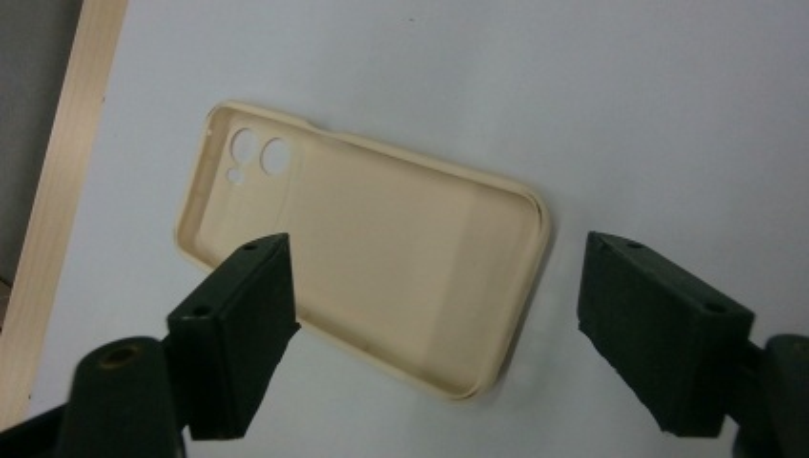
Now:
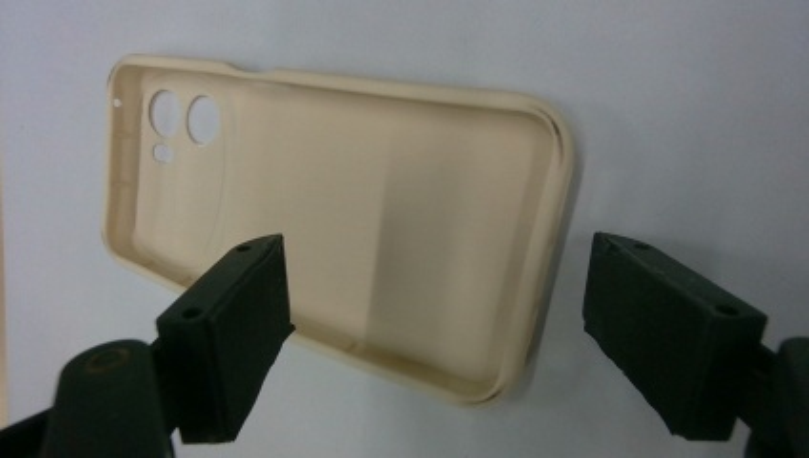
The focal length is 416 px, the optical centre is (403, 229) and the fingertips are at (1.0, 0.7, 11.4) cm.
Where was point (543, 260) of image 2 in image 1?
[520, 297]
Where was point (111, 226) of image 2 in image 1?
[181, 226]
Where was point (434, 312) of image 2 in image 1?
[433, 324]
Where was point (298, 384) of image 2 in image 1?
[316, 375]
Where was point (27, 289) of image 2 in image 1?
[87, 269]
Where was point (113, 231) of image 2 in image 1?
[182, 231]
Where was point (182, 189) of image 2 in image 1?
[246, 206]
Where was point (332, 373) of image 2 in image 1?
[346, 367]
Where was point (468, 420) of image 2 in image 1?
[448, 416]
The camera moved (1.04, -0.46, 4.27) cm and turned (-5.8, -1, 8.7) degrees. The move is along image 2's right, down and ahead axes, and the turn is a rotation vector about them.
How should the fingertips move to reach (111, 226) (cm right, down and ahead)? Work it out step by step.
In image 1: (181, 226)
Lens distortion: small
Corrected for the turn = (181, 226) rotated by (5.8, 1, -8.7) degrees = (189, 217)
Parallax in x = 189 - 111 = 78 px
Pixels from centre = 189 - 403 = -214 px
Depth = (focal length × move right - pixels from centre × move ahead) / parallax = (416 × 1.04 - (-214) × 4.27) / 78 = (432.64 - (-913.78)) / 78 = 1346.42 / 78 = 17.3 cm
Right of the camera ≈ -12.3 cm
Down from the camera ≈ -0.2 cm
From the fingertips = (right, down, depth) - fingertips = (-12.3, -0.2, 17.3) - (1.0, 0.7, 11.4) = (-13.3, -0.9, 5.9) cm
Would the fingertips close on that exact spot? no
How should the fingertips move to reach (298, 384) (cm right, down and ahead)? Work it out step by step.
In image 1: (316, 375)
Lens distortion: small
Corrected for the turn = (316, 375) rotated by (5.8, 1, -8.7) degrees = (345, 339)
Parallax in x = 345 - 298 = 47 px
Pixels from centre = 345 - 403 = -58 px
Depth = (focal length × move right - pixels from centre × move ahead) / parallax = (416 × 1.04 - (-58) × 4.27) / 47 = (432.64 - (-247.66)) / 47 = 680.3 / 47 = 14.5 cm
Right of the camera = (x - centre x) × depth / focal length = (298 - 403) × 14.5 / 416 = -3.7 cm
Down from the camera = (y - centre y) × depth / focal length = (384 - 229) × 14.5 / 416 = 5.4 cm
From the fingertips = (right, down, depth) - fingertips = (-3.7, 5.4, 14.5) - (1.0, 0.7, 11.4) = (-4.7, 4.7, 3.1) cm
Would the fingertips close on that exact spot? no
